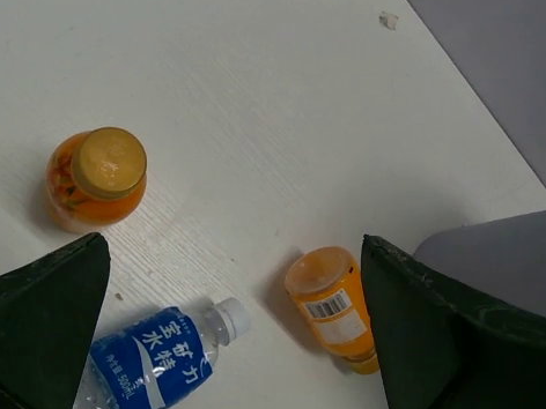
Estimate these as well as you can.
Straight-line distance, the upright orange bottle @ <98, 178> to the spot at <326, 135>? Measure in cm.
Looks like 28.1 centimeters.
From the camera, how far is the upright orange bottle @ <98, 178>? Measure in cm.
23.6 centimeters from the camera.
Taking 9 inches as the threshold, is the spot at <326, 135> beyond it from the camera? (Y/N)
Y.
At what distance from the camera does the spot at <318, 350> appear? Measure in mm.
About 427 millimeters.
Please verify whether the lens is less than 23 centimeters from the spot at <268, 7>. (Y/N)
N.
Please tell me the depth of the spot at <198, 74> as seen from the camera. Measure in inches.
That's 16.0 inches.
